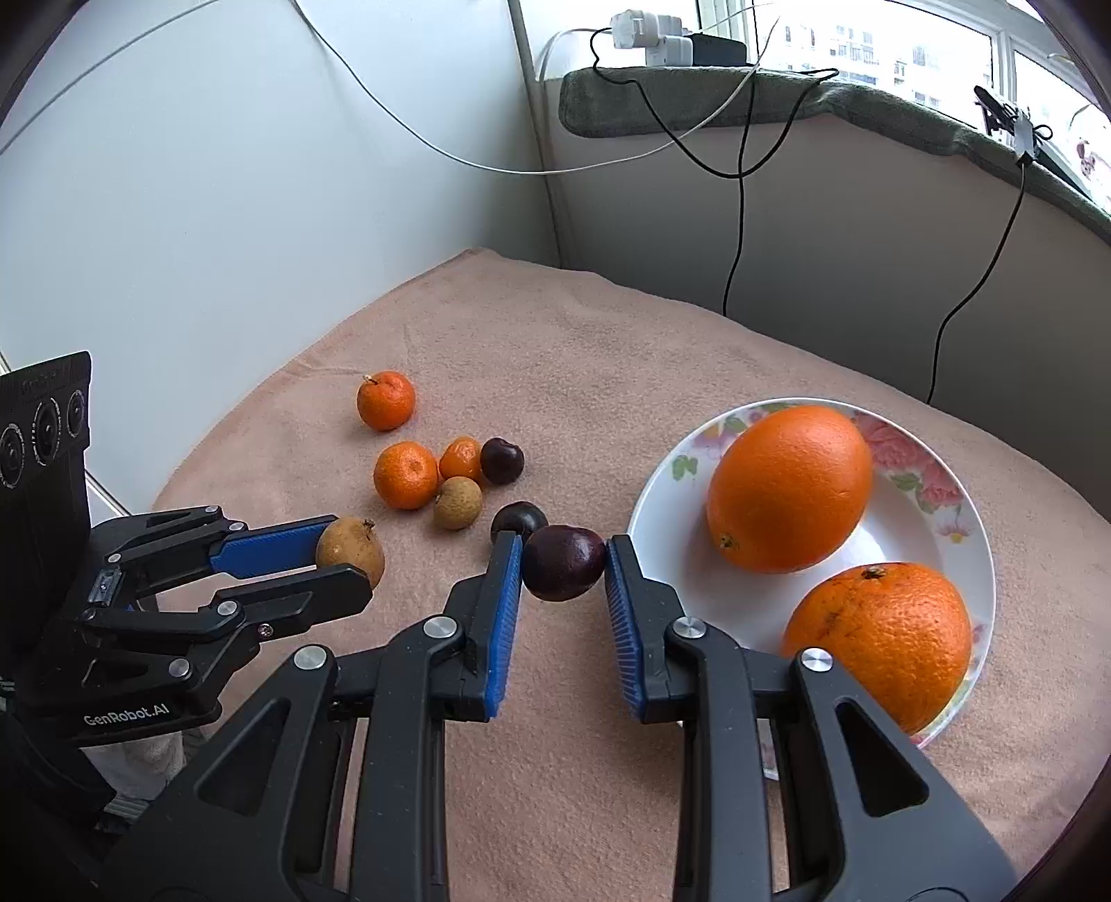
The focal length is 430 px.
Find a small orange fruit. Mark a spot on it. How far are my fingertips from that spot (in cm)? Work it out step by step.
Where the fingertips would meet: at (561, 556), depth: about 12.9 cm
Small orange fruit: at (407, 477), depth: about 21.3 cm
Forward = object depth - fingertip depth = 21.3 - 12.9 = 8.4 cm
Right of the fingertips: about -8.0 cm
Down from the fingertips: about -1.6 cm
Distance = sqrt(forward^2 + right^2 + down^2) = sqrt(8.4^2 + (-8.0)^2 + (-1.6)^2) = 11.7 cm
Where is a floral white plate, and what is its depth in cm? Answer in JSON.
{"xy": [920, 515], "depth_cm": 14.8}
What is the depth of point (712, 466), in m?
0.187
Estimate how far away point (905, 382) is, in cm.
31.7
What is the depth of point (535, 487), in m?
0.225
